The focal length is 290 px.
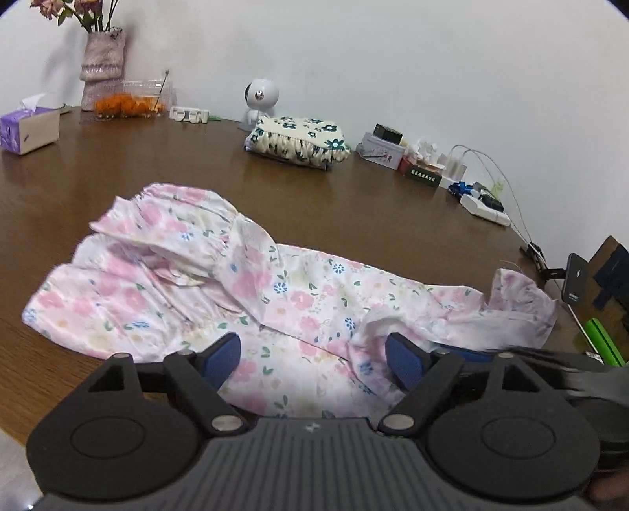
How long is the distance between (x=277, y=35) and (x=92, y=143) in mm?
524

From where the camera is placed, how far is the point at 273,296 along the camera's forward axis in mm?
219

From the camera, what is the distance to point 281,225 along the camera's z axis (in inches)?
12.88

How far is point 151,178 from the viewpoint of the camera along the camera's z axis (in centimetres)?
33.3

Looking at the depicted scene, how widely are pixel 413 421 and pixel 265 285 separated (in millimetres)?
173

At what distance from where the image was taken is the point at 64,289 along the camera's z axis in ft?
0.475

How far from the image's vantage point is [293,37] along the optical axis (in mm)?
589

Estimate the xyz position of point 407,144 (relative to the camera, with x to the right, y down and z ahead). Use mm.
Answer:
(249, -329, 724)

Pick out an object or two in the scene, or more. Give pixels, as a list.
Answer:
- garment [299,291]

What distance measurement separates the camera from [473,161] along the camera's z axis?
2.477 feet

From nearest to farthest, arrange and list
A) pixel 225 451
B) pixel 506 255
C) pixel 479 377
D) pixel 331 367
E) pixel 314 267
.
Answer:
pixel 225 451, pixel 479 377, pixel 331 367, pixel 314 267, pixel 506 255

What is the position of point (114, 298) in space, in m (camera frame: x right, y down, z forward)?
(-0.135, 0.022, 0.164)

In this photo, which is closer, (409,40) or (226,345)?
(226,345)

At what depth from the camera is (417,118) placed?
27.78 inches

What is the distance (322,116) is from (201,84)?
355 mm

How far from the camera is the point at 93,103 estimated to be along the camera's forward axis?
52.4cm

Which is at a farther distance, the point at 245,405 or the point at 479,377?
the point at 245,405

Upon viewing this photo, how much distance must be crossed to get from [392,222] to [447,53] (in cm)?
58.7
